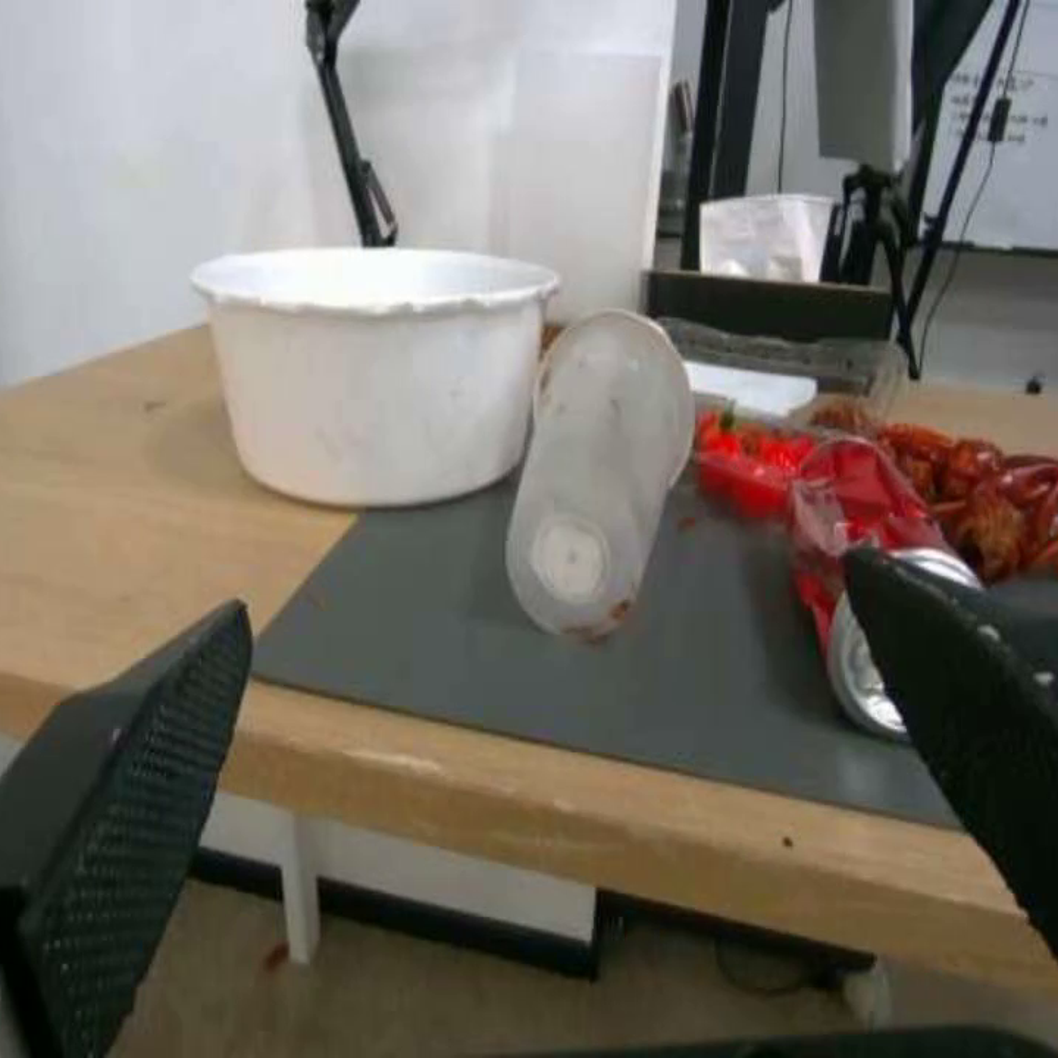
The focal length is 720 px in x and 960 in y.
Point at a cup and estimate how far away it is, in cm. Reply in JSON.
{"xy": [601, 469], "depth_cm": 29.8}
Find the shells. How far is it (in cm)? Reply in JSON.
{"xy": [1027, 500], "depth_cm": 39.4}
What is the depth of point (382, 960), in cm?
113.0
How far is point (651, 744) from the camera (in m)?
0.253
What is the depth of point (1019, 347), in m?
2.544
